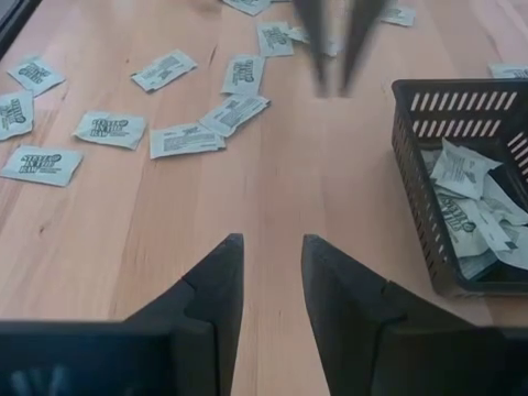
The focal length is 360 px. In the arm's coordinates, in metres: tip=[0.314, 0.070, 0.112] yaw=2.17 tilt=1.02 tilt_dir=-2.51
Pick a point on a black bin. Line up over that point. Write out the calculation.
Black bin: at (512, 119)
Where the gripper would land: (268, 359)
Gap right in the image ≈ 0.195 m
Gap up in the image ≈ 0.163 m
Image right, in the arm's axes = (cos(yaw), sin(yaw)) = (cos(2.17), sin(2.17)) = (-0.564, 0.826)
Image up, in the arm's axes = (-sin(yaw), cos(yaw)) = (-0.826, -0.564)
Move = gap right · image right + gap up · image up = 0.195 · (-0.564, 0.826) + 0.163 · (-0.826, -0.564) = (-0.245, 0.069) m
Goal = tip + move = (0.314, 0.070) + (-0.245, 0.069) = (0.069, 0.139) m
Length of the move = √((-0.245)² + 0.069²) = 0.255 m
Lined up before the move (within 0.02 m)? 0.255 ≥ 0.02, so no
